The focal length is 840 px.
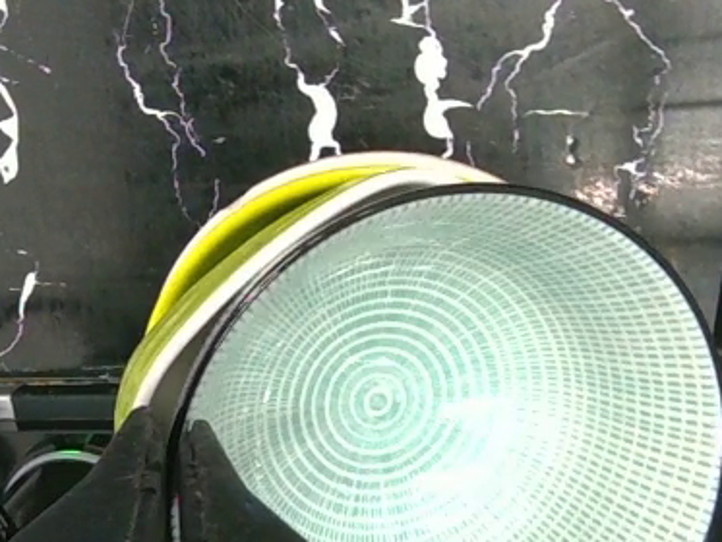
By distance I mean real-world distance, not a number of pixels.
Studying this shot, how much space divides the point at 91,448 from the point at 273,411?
153 mm

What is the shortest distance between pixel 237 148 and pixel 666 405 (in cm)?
14.7

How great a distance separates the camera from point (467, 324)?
17.5 centimetres

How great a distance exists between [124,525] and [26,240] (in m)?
0.212

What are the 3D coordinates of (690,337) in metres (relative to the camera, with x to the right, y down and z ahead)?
(0.058, 0.013, 0.167)

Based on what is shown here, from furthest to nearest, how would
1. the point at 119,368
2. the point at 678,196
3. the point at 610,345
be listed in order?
1. the point at 119,368
2. the point at 678,196
3. the point at 610,345

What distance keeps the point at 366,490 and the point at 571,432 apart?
0.043m

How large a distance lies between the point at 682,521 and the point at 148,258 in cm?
17.6

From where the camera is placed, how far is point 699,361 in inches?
6.60

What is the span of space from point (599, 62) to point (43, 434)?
224 mm

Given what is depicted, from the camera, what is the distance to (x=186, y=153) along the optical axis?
0.868ft

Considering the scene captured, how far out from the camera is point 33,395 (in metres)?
0.295

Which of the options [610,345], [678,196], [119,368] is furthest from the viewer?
[119,368]

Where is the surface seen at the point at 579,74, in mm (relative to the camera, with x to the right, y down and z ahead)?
(58, -54, 253)

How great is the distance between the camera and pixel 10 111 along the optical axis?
264mm

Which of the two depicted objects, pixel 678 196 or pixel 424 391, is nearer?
pixel 424 391

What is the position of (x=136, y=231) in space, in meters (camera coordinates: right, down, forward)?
(-0.075, -0.014, 0.273)

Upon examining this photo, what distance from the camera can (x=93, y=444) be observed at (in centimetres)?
29.6

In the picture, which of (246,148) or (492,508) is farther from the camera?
(246,148)

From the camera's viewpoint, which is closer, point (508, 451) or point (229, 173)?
point (508, 451)

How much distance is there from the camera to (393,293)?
0.171 m

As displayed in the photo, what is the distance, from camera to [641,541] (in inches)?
6.82

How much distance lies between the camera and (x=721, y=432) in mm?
169
